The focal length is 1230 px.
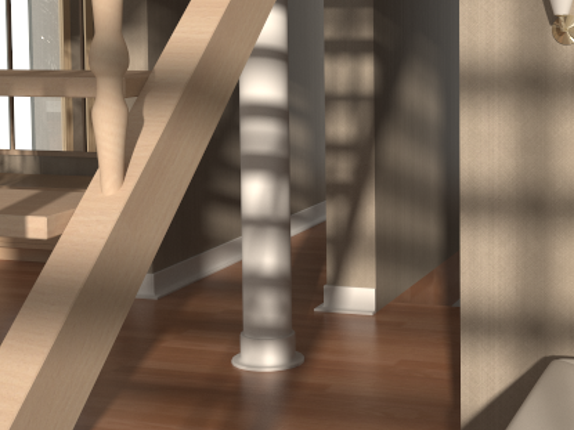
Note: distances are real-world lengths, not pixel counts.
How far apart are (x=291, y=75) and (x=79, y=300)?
647 centimetres

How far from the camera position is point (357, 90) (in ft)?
19.1

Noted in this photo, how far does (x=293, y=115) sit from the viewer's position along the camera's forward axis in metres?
8.05

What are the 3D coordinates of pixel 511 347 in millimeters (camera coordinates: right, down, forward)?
(616, 364, 3380)

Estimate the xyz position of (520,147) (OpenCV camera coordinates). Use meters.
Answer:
(0.63, -0.18, 3.28)

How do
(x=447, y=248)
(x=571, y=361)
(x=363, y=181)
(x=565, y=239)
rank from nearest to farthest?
1. (x=571, y=361)
2. (x=565, y=239)
3. (x=363, y=181)
4. (x=447, y=248)

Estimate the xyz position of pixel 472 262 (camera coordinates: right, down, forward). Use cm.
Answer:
(51, 13, 338)

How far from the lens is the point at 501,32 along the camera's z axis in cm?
325

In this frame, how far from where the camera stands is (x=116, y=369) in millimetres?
5144

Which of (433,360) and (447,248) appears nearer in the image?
(433,360)

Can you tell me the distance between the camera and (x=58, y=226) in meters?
1.66

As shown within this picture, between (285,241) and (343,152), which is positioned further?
(343,152)

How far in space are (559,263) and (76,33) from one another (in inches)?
193

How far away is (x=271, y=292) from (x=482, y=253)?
5.92ft

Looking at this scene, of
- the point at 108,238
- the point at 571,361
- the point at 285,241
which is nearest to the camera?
the point at 108,238

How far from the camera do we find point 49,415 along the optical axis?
1538mm

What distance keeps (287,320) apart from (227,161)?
2.19 m

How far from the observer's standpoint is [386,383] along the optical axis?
485cm

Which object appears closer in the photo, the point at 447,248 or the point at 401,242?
the point at 401,242

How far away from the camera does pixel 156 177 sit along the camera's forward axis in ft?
5.75

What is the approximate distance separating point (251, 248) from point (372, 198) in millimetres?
1020

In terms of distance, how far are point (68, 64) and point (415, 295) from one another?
265 cm

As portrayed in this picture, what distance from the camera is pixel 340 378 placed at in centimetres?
494
